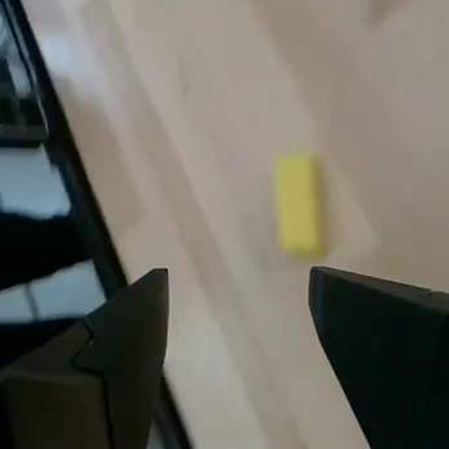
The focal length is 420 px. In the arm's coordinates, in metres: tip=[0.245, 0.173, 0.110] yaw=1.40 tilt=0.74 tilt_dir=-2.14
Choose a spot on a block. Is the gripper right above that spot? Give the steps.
Block: pixel (298, 207)
Going straight down, the gripper lands at: (384, 237)
Gap right in the picture ≈ -0.043 m
Gap up in the picture ≈ 0.013 m
Picture right, in the arm's axes = (cos(yaw), sin(yaw)) = (cos(1.40), sin(1.40)) = (0.170, 0.985)
Picture up, in the arm's axes = (-sin(yaw), cos(yaw)) = (-0.985, 0.170)
Move = gap right · picture right + gap up · picture up = -0.043 · (0.170, 0.985) + 0.013 · (-0.985, 0.170) = (-0.020, -0.040) m
Target = tip + move = (0.245, 0.173) + (-0.020, -0.040) = (0.225, 0.133) m
Distance to move = √((-0.020)² + (-0.040)²) = 0.045 m
Lined up (within 0.02 m)? 0.045 ≥ 0.02, so no
